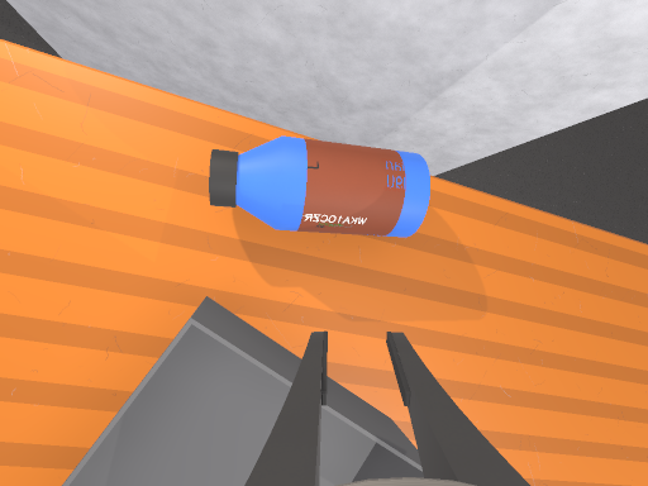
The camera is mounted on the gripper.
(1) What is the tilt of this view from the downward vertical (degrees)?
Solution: 14°
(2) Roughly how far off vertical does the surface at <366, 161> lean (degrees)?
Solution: 62°
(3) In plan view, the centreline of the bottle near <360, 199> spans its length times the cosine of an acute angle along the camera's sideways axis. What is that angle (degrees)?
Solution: 3°
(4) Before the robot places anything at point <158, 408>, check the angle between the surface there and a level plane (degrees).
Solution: 0°
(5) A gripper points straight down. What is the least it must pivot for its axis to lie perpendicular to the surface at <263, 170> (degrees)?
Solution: 30°
